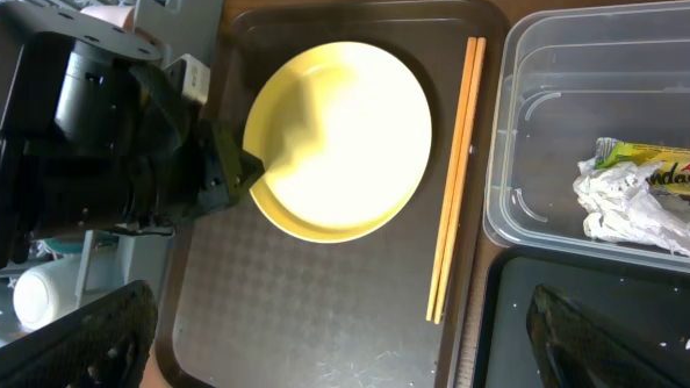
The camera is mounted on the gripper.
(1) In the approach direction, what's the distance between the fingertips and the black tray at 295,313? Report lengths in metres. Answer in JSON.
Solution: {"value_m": 0.191}
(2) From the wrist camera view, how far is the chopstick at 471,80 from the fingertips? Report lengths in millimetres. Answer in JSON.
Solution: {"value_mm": 274}
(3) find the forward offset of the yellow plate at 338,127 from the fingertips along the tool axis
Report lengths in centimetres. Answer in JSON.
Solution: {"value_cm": 27.4}
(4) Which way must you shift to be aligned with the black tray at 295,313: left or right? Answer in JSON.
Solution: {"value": "left"}
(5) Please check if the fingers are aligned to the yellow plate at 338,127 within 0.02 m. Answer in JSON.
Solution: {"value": false}
